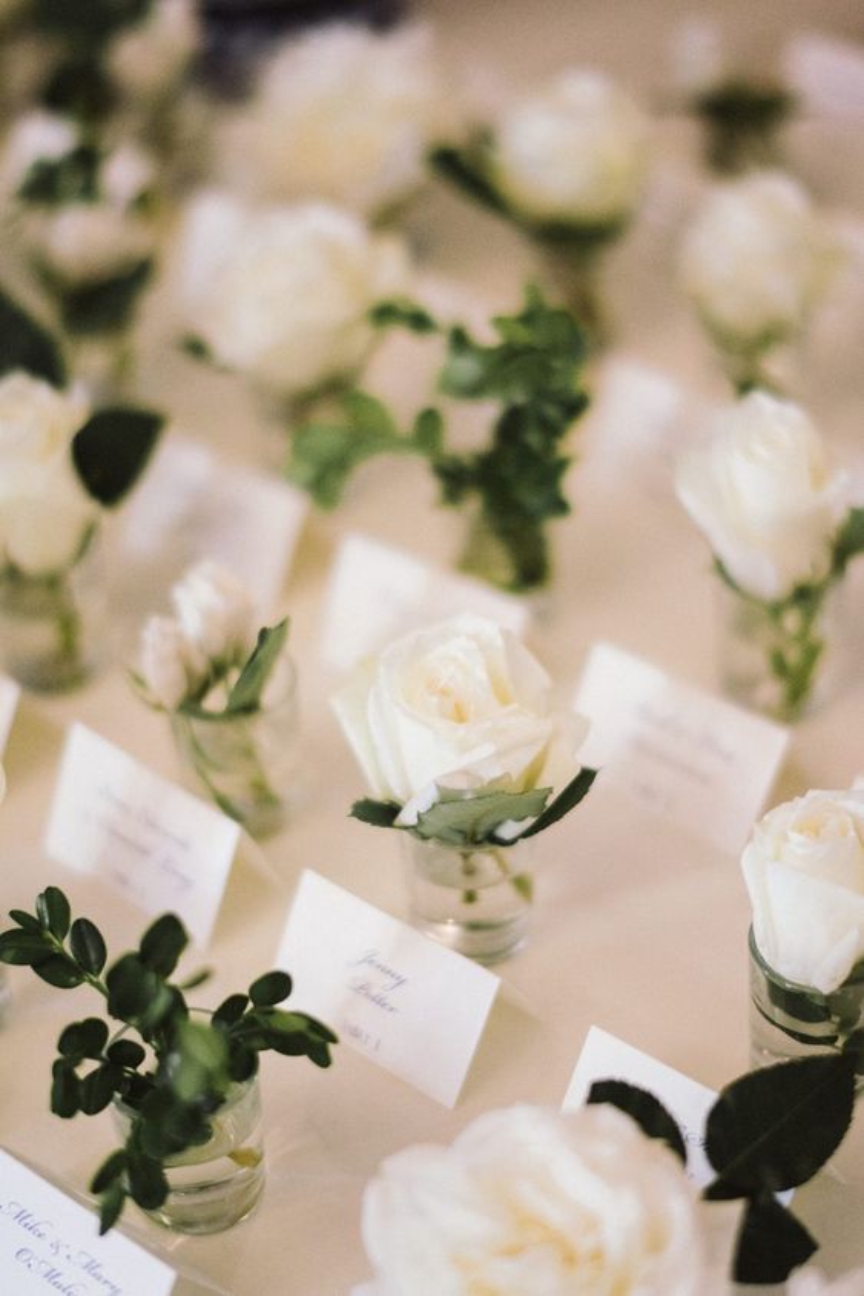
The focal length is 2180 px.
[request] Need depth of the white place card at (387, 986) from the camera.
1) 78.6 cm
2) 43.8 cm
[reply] 1
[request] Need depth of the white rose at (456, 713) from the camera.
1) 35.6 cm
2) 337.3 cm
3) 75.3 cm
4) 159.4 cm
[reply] 3
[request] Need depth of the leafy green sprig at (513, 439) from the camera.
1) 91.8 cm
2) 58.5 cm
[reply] 1
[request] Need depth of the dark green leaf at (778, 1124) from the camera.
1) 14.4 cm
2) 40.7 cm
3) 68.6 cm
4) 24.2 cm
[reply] 3
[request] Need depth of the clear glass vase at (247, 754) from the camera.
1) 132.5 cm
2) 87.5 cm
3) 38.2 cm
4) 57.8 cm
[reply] 2
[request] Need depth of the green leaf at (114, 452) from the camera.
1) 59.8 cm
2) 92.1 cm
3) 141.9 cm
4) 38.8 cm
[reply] 2
